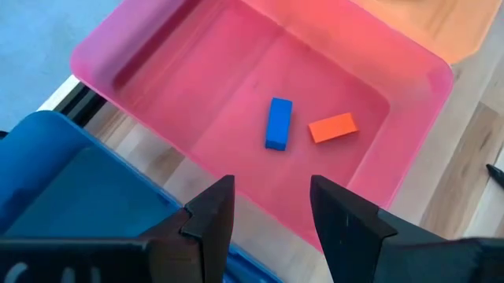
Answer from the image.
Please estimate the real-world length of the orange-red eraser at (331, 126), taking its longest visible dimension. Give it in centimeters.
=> 4.5 centimeters
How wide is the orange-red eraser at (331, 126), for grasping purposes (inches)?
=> 0.8 inches
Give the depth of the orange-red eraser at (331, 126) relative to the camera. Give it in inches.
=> 9.8 inches
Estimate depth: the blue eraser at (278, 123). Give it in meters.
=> 0.245 meters
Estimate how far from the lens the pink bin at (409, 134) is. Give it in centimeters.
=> 21.5 centimeters
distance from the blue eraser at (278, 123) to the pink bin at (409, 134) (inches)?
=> 4.5 inches
